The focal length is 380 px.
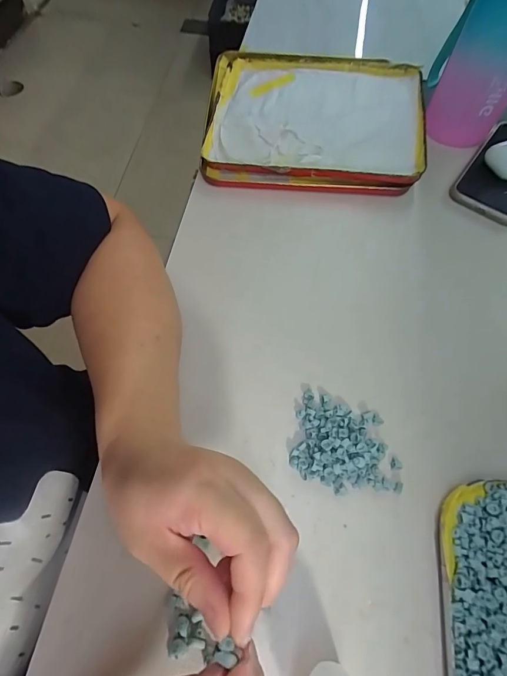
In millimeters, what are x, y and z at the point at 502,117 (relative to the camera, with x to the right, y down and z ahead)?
(306, -271, 462)

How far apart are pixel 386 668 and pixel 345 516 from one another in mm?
90

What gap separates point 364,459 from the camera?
0.29 metres

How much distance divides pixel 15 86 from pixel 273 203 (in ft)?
7.94

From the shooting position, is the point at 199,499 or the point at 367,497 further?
the point at 367,497

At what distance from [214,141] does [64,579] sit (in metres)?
0.47

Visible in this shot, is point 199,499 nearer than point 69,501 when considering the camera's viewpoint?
Yes

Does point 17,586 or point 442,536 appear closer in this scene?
point 17,586

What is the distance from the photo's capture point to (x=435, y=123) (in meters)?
0.46

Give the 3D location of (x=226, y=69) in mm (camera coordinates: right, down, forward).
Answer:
(-38, -374, 523)

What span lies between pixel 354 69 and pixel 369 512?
20.92 inches

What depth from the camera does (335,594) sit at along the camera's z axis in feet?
0.85

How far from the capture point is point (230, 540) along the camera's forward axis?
16.6 cm

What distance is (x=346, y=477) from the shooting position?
286mm

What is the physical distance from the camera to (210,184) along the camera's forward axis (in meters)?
0.43

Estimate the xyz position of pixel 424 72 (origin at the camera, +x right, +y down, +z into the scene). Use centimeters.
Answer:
(22.2, -34.5, 48.8)

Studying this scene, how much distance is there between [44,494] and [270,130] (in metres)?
0.45

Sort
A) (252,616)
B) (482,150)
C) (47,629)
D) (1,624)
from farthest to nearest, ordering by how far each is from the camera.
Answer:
1. (482,150)
2. (47,629)
3. (1,624)
4. (252,616)

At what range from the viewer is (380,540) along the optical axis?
0.893 feet

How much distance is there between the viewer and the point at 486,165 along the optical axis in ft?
1.39

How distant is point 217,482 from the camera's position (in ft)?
0.59

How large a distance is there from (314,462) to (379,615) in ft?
0.34

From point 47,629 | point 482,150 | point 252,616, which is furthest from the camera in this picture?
point 482,150
